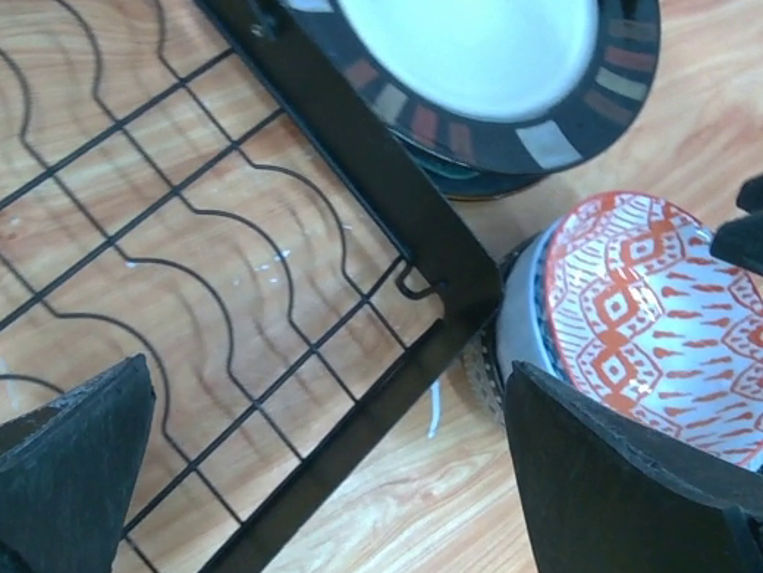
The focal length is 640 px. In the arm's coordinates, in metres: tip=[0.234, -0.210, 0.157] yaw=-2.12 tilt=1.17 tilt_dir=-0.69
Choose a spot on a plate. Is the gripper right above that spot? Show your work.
Plate: pixel (479, 28)
Where the gripper would land: (224, 415)
Offset right in the image ≈ 0.111 m
Offset up in the image ≈ 0.194 m
Image right, in the arm's axes = (cos(yaw), sin(yaw)) = (cos(-2.12), sin(-2.12)) = (-0.522, -0.853)
Image up, in the arm's axes = (-sin(yaw), cos(yaw)) = (0.853, -0.522)
Move = offset right · image right + offset up · image up = 0.111 · (-0.522, -0.853) + 0.194 · (0.853, -0.522) = (0.108, -0.196) m
Goal = tip + move = (0.234, -0.210) + (0.108, -0.196) = (0.342, -0.406) m
Length of the move = √(0.108² + (-0.196)²) = 0.224 m
Lined up (within 0.02 m)? 0.224 ≥ 0.02, so no
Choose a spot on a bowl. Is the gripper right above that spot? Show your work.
Bowl: pixel (655, 322)
Where the gripper would land: (224, 415)
Offset right in the image ≈ 0.163 m
Offset up in the image ≈ 0.038 m
Image right, in the arm's axes = (cos(yaw), sin(yaw)) = (cos(-2.12), sin(-2.12)) = (-0.522, -0.853)
Image up, in the arm's axes = (-sin(yaw), cos(yaw)) = (0.853, -0.522)
Move = offset right · image right + offset up · image up = 0.163 · (-0.522, -0.853) + 0.038 · (0.853, -0.522) = (-0.053, -0.159) m
Goal = tip + move = (0.234, -0.210) + (-0.053, -0.159) = (0.181, -0.369) m
Length of the move = √((-0.053)² + (-0.159)²) = 0.168 m
Lined up (within 0.02 m)? 0.168 ≥ 0.02, so no
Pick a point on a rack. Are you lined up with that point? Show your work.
Rack: pixel (347, 131)
Where the gripper would land: (224, 415)
Offset right in the image ≈ 0.039 m
Offset up in the image ≈ 0.121 m
Image right, in the arm's axes = (cos(yaw), sin(yaw)) = (cos(-2.12), sin(-2.12)) = (-0.522, -0.853)
Image up, in the arm's axes = (-sin(yaw), cos(yaw)) = (0.853, -0.522)
Move = offset right · image right + offset up · image up = 0.039 · (-0.522, -0.853) + 0.121 · (0.853, -0.522) = (0.083, -0.096) m
Goal = tip + move = (0.234, -0.210) + (0.083, -0.096) = (0.317, -0.306) m
Length of the move = √(0.083² + (-0.096)²) = 0.127 m
Lined up (within 0.02 m)? 0.127 ≥ 0.02, so no
